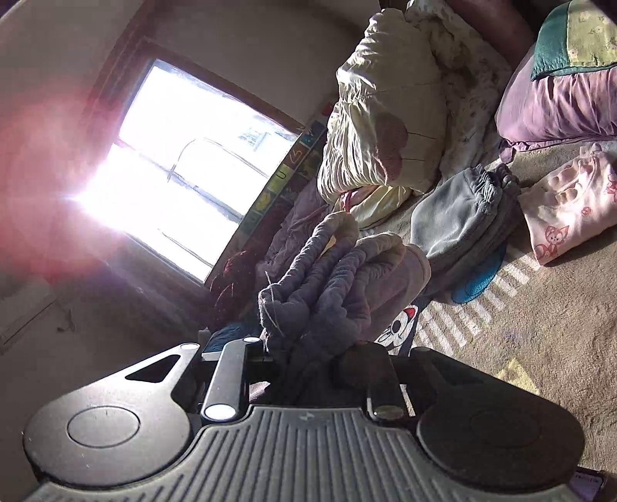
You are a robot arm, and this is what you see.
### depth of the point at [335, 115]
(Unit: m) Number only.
1.035

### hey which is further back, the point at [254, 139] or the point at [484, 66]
point at [254, 139]

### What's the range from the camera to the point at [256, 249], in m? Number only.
1.727

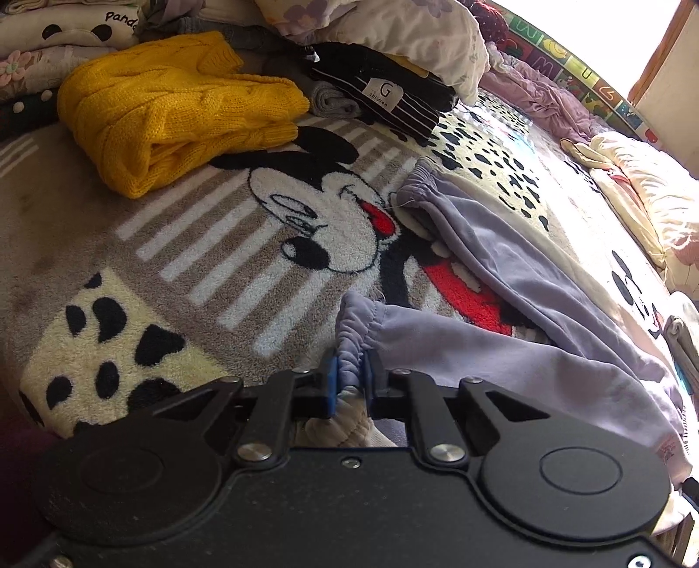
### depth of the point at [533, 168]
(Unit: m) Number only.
0.536

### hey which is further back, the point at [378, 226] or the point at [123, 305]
point at [378, 226]

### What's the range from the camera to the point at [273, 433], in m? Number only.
0.067

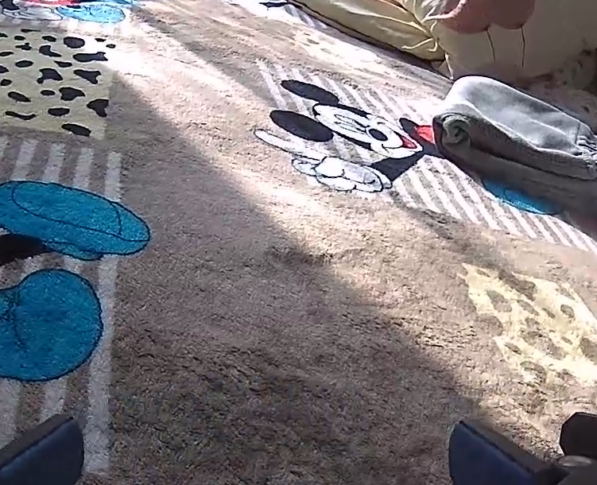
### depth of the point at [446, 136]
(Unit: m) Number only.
0.643

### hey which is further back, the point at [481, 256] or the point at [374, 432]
point at [481, 256]

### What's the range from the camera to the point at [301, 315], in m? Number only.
0.368

